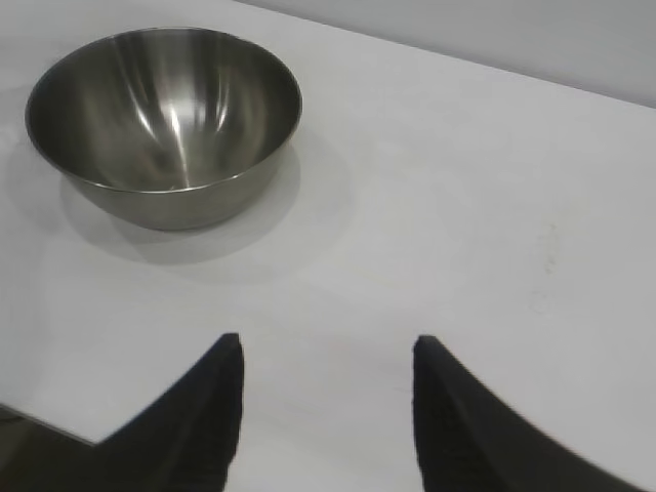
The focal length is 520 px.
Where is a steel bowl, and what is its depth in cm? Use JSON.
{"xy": [167, 123], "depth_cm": 53.1}
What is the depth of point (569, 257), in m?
0.476
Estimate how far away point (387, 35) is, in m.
0.730
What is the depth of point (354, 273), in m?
0.450
